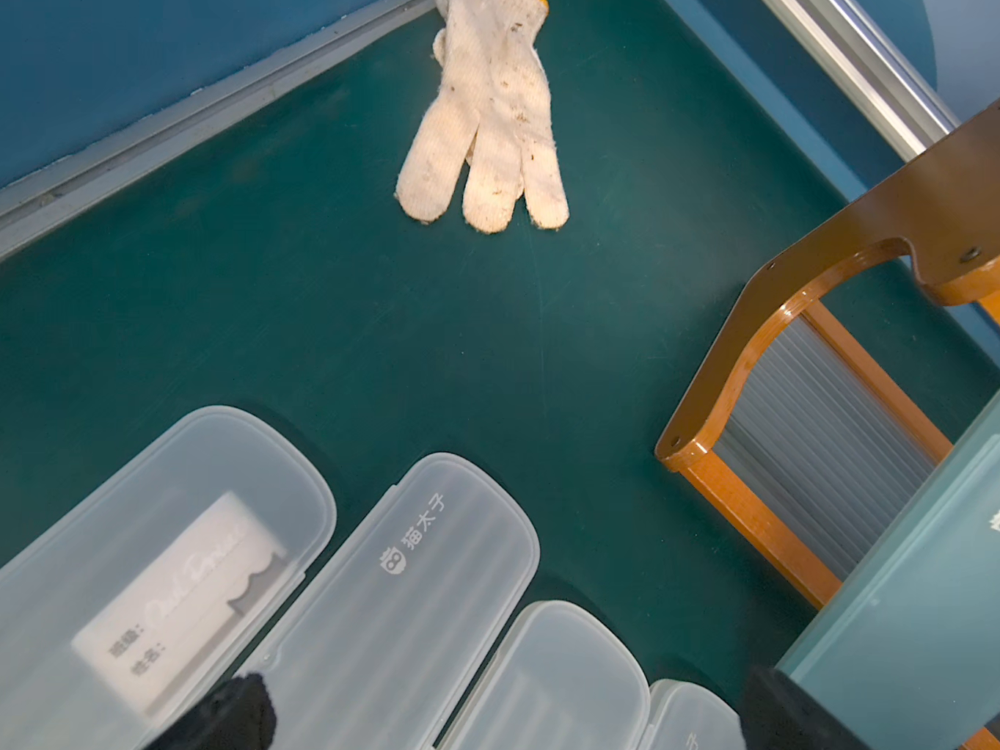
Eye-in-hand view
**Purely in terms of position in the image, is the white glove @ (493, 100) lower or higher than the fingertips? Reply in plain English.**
In the image, the white glove @ (493, 100) appears higher than the fingertips.

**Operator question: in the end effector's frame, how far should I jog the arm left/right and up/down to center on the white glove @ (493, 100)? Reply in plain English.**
To center the white glove @ (493, 100) on the tool axis, the gripper moves 8 millimetres to the left and 106 millimetres up.

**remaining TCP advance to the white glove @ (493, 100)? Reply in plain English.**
The gripper's remaining advance to be level with the white glove @ (493, 100) is 289 millimetres.

